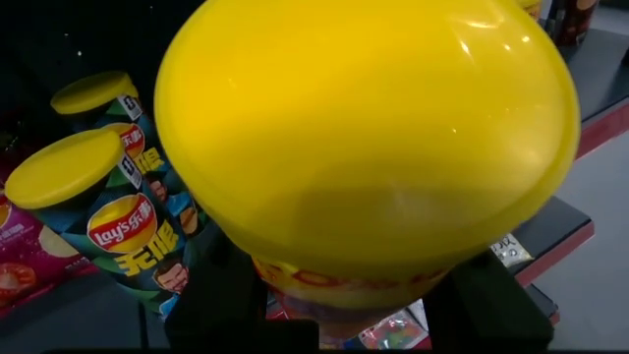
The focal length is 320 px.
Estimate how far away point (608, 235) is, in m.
1.239
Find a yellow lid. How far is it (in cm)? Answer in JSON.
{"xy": [64, 168], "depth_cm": 19.9}
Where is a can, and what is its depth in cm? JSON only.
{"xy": [80, 185], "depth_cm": 19.0}
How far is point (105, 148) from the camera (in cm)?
20.7
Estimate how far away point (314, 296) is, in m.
0.068
